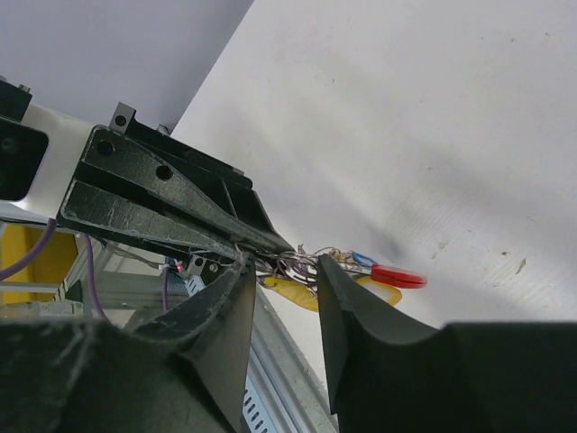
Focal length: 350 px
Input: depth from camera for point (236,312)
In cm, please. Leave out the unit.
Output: 9.1
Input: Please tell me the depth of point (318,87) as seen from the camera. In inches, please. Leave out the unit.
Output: 19.4
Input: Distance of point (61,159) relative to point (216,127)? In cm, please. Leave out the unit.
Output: 45.9
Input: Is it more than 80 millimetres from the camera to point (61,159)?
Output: yep
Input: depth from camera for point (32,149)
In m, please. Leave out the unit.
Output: 0.182
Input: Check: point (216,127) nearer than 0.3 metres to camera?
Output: nope
